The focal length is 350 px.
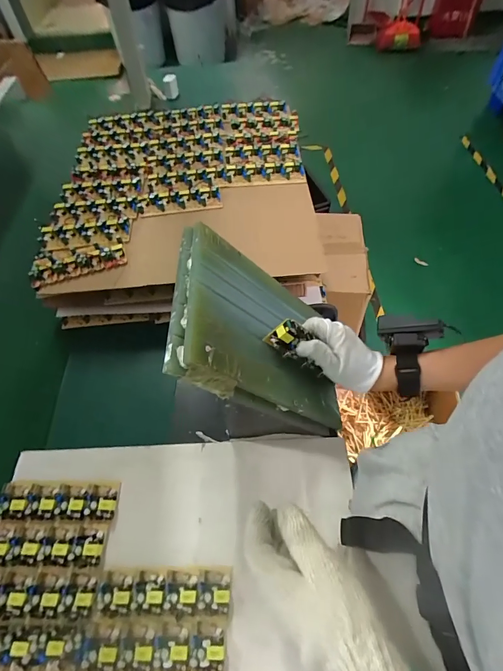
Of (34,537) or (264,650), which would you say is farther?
(34,537)

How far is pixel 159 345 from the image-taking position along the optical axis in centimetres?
54.8

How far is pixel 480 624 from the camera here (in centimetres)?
18.4

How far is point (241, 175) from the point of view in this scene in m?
0.627

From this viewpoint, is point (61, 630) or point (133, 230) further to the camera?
point (133, 230)

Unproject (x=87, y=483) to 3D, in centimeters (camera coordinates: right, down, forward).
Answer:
(-20.0, 18.0, 42.8)

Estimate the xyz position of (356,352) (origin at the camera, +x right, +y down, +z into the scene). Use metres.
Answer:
(0.120, 0.020, 0.402)

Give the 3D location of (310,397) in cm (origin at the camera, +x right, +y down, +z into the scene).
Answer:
(6.9, 7.3, 41.5)

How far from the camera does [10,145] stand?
110.3 centimetres

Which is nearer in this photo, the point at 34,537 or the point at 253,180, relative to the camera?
the point at 34,537

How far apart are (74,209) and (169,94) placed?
60.7 cm

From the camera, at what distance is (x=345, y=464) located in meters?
0.426

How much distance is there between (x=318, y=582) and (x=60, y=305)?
0.512m

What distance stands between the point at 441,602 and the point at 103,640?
319mm

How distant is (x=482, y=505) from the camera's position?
19.0 cm

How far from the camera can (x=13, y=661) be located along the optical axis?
0.338 metres

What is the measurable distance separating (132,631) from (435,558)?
0.305m

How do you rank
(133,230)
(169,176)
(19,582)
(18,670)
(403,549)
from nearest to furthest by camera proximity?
(403,549) → (18,670) → (19,582) → (133,230) → (169,176)

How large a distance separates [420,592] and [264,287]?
1.071ft

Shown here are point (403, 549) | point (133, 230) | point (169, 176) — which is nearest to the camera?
point (403, 549)

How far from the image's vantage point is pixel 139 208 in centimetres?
58.2

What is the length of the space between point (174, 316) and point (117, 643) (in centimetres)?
32.4

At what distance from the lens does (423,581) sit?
0.245 m
